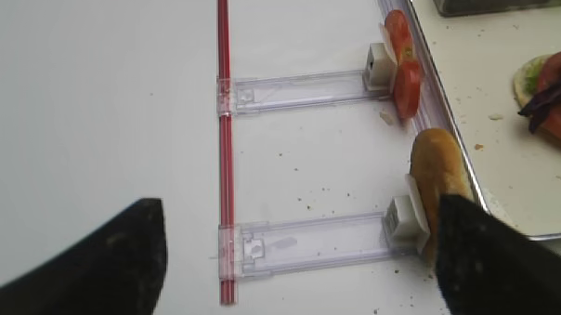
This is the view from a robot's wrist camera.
Query: Left or right of the claw is the tomato slice at (407, 83)?
Result: right
Query: Along the approach direction, how far must the gripper still advance to reach the tomato slice at (407, 83) in centimetres?
Result: 23.1 cm
